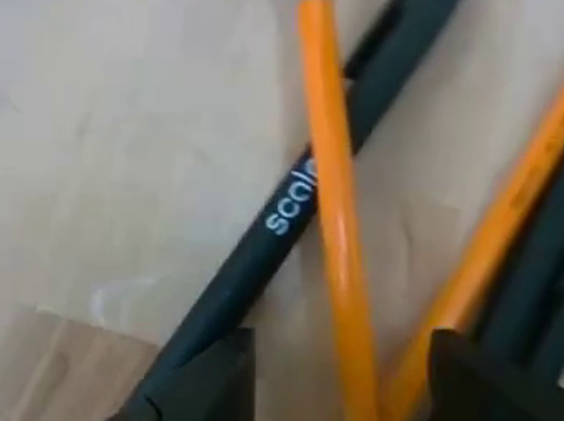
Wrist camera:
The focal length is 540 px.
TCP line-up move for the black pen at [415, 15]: right 1.6 centimeters; up 6.5 centimeters
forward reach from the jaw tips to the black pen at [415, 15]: 3.1 centimeters
